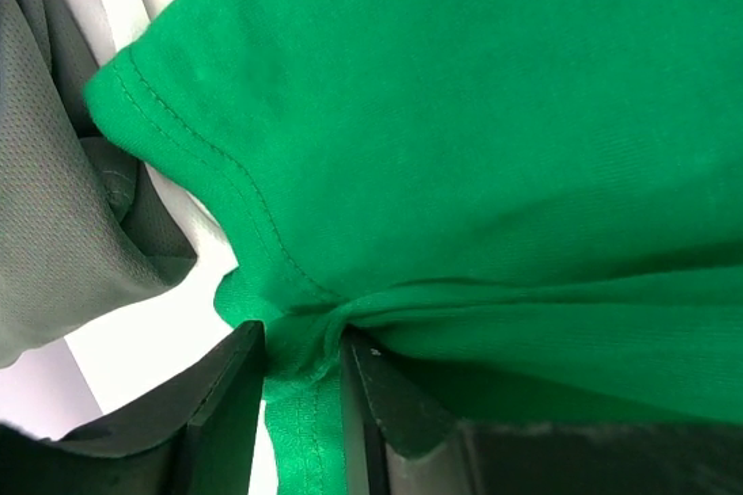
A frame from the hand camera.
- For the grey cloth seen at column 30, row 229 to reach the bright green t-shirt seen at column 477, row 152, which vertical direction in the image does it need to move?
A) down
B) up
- B)
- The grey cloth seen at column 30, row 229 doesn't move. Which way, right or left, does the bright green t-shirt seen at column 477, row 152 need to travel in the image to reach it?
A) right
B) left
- B)
